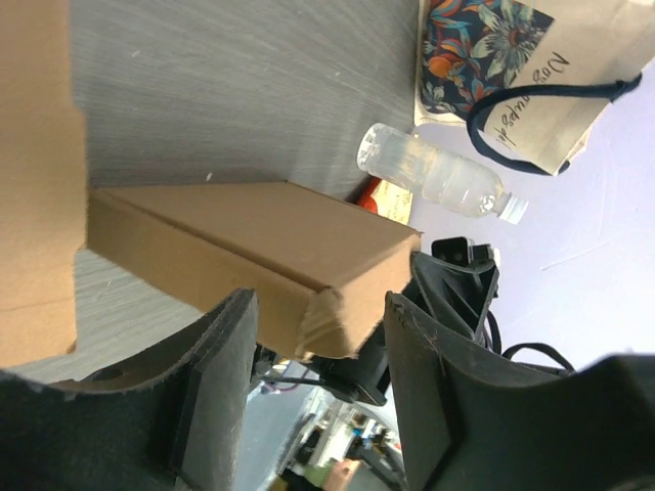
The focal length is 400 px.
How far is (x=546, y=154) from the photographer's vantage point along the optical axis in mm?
469

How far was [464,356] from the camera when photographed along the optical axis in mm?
83

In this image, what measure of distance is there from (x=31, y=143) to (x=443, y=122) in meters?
0.636

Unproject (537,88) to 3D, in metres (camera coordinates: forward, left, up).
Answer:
(0.418, -0.220, 0.167)

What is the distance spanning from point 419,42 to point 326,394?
91.7 cm

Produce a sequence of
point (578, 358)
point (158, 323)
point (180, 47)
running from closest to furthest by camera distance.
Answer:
point (180, 47), point (158, 323), point (578, 358)

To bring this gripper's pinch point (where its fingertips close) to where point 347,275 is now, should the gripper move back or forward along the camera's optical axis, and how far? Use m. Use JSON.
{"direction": "forward", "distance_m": 0.025}

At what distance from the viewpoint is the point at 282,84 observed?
299 mm

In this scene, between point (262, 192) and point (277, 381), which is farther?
point (277, 381)

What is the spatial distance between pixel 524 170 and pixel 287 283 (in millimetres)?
495

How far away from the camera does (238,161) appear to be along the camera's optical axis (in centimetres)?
29.2

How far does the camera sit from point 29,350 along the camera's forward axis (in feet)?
0.566

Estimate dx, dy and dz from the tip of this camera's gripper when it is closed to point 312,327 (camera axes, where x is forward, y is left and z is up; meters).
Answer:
(0.008, 0.003, -0.013)

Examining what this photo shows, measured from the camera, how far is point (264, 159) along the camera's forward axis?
322 mm

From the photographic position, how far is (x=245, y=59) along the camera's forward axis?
251 millimetres

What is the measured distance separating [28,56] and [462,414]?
0.150 meters

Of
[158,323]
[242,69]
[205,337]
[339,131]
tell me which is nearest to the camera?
[205,337]

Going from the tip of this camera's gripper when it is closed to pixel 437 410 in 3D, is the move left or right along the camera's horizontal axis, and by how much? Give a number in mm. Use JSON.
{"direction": "right", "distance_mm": 23}

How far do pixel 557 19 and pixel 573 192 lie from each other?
0.349 meters

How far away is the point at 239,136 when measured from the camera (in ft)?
0.921

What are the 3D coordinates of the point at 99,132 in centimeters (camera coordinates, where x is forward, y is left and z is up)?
(18.5, 10.6, 5.4)

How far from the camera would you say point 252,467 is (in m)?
0.722

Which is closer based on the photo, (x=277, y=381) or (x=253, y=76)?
(x=253, y=76)

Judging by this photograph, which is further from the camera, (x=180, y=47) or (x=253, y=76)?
(x=253, y=76)

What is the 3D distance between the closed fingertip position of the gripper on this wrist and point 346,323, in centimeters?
2.5

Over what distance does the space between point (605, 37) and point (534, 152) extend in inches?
5.11

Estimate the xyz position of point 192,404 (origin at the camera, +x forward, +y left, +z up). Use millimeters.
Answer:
(72, 24, -28)
